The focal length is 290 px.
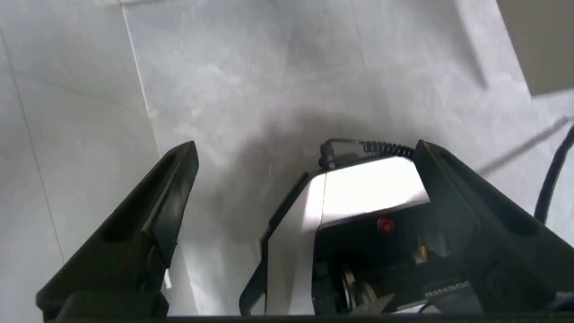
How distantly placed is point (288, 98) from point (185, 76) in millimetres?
255

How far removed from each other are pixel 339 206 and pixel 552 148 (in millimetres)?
741

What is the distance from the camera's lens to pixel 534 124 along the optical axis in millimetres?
806

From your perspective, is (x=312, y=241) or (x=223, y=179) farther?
(x=223, y=179)

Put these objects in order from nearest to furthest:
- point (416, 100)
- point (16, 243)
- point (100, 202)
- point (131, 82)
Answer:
1. point (16, 243)
2. point (100, 202)
3. point (131, 82)
4. point (416, 100)

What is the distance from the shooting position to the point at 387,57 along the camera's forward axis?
29.50 inches

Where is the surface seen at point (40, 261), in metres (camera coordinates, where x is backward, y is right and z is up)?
(-0.332, -0.278, -0.110)

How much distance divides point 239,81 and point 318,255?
1.479ft

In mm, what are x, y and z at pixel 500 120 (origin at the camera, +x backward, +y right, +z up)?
(-795, 599, 123)

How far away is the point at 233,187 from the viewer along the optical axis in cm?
74.2

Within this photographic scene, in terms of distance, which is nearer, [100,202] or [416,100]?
[100,202]

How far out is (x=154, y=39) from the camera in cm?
68.6

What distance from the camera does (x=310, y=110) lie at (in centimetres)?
74.2

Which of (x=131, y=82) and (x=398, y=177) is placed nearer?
(x=398, y=177)

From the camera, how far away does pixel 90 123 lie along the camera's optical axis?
482mm

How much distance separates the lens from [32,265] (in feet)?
1.050

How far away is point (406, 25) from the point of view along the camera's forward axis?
0.747 m

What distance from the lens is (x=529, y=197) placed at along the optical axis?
2.706 feet

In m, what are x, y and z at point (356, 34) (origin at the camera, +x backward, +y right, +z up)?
(-0.736, 0.184, 0.331)

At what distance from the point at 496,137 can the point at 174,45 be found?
2.889 feet

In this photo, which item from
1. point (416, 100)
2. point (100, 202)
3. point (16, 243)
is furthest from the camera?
point (416, 100)

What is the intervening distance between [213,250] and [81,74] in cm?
48.6

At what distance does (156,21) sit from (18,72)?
400 mm
